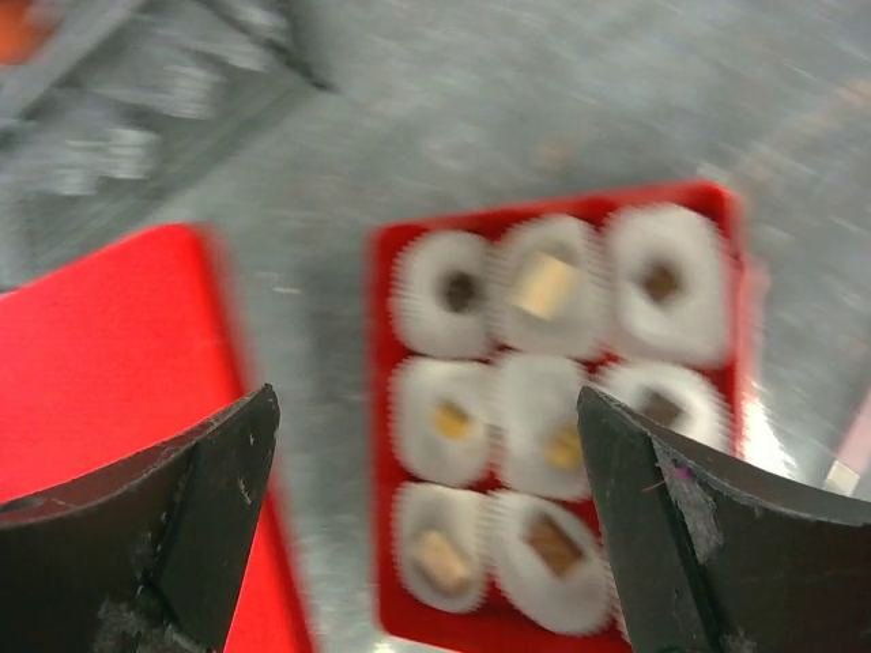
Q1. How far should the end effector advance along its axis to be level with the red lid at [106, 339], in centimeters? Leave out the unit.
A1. 4.2

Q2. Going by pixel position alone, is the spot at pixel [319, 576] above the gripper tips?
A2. no

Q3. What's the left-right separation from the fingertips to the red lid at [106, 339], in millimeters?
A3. 117 left

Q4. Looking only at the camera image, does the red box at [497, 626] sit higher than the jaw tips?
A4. no

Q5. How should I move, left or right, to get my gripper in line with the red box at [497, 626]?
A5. right

